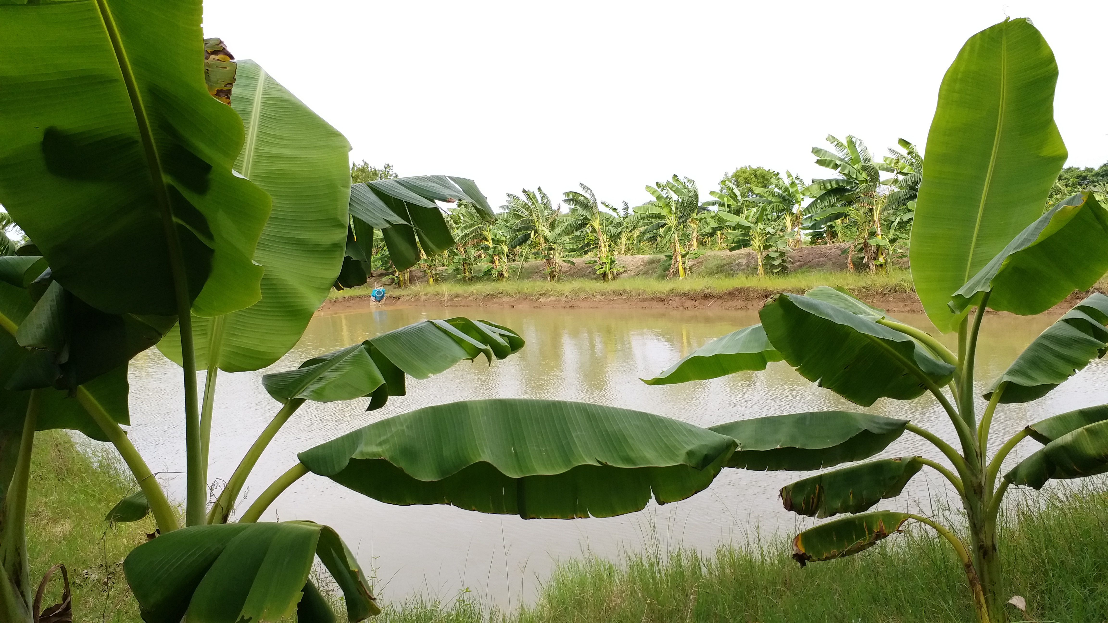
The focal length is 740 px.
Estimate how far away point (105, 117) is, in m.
2.066
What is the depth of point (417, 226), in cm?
272.3
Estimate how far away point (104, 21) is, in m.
2.027
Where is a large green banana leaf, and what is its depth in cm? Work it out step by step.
Pixel: (525, 458)
Opposite edges: (299, 455), (725, 458)
Apparent size = √((725 - 299)² + (458 - 455)²) = 426 px
Physical size ≈ 130.0 cm
Depth = focal length × physical size / apparent size = 740 × 130.0 / 426 = 225.8 cm
